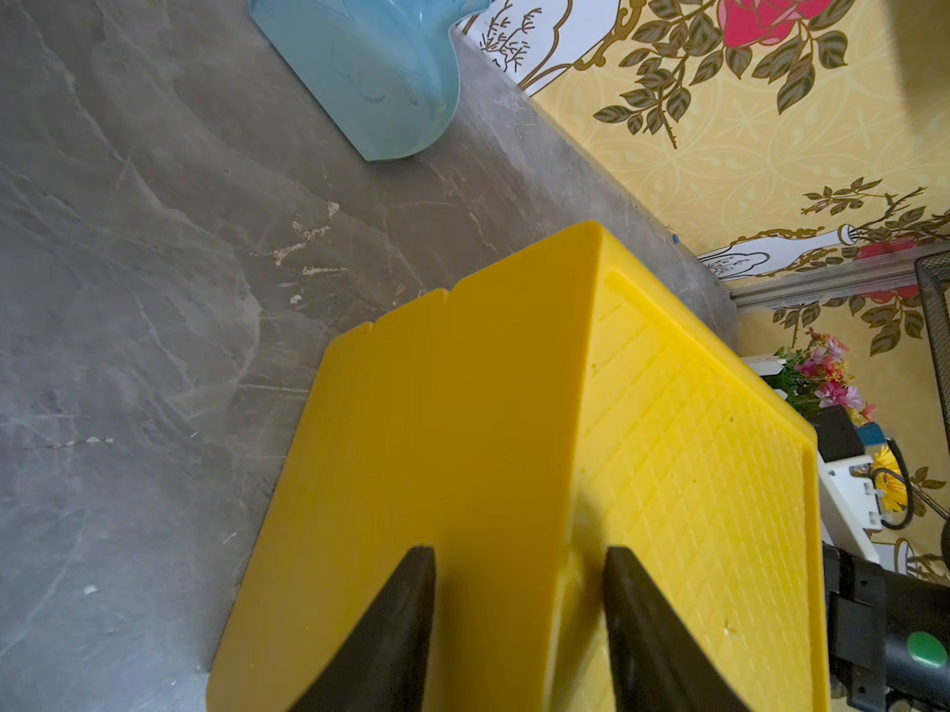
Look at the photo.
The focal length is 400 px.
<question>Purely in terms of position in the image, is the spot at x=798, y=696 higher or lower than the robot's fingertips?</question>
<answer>In the image, the spot at x=798, y=696 appears lower than the robot's fingertips.</answer>
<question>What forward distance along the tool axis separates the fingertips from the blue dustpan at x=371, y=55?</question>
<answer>30.5 cm or so.</answer>
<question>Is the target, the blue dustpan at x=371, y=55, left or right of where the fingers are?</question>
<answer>Hmm, left.</answer>
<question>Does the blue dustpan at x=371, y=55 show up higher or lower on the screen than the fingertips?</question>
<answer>In the photo, the blue dustpan at x=371, y=55 appears higher than the fingertips.</answer>
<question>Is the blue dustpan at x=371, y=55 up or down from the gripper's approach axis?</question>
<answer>Shift up.</answer>
